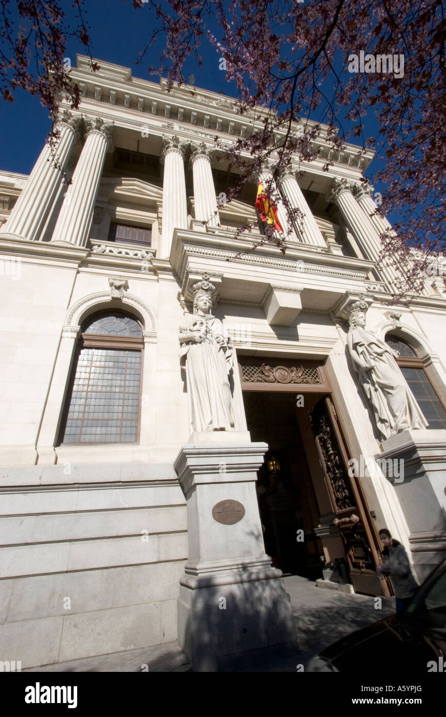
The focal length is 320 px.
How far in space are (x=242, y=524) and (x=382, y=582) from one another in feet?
14.7

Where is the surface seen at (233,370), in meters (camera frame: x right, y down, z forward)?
(0.29, 0.33, 8.55)

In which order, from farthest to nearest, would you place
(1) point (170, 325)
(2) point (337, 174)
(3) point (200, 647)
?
(2) point (337, 174) > (1) point (170, 325) > (3) point (200, 647)

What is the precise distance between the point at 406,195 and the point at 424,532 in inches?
325

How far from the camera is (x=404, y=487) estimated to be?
7991 millimetres

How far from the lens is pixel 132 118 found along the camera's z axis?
51.0 feet

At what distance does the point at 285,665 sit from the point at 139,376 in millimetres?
6373

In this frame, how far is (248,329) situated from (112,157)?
42.6ft

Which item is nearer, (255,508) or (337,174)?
(255,508)

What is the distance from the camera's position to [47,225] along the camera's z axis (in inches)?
418

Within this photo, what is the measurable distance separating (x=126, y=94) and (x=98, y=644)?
20.5 meters

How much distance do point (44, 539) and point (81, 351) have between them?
442cm

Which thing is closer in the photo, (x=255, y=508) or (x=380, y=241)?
(x=255, y=508)

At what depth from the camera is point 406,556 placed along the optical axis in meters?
5.42

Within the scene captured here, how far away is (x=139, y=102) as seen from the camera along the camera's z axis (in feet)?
52.8

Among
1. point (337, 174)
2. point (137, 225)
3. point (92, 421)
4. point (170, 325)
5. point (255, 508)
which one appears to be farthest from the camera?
point (337, 174)

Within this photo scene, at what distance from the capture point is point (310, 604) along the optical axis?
755 centimetres

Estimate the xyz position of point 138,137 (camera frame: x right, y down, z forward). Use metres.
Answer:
(-4.02, -10.51, 15.44)

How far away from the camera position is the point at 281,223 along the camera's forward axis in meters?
13.6

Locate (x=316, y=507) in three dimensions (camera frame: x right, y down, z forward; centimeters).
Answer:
(391, 620, 1352)

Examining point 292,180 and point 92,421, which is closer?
point 92,421

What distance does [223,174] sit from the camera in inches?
704

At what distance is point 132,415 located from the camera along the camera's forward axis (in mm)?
7979
